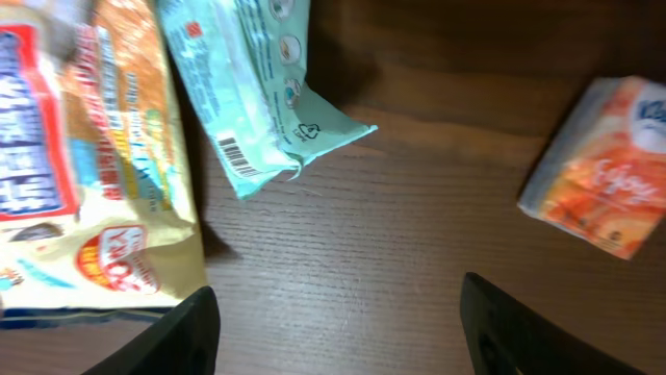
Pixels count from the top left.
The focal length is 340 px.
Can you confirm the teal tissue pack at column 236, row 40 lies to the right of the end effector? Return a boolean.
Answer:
False
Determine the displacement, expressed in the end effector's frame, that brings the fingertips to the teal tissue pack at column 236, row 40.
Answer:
Left 3.9 cm, up 6.8 cm, forward 7.9 cm
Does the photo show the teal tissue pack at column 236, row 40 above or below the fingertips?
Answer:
Above
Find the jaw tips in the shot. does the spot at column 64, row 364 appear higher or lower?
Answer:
Lower
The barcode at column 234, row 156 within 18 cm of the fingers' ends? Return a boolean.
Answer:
True
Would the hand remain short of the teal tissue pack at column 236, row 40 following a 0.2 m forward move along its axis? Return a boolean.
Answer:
False
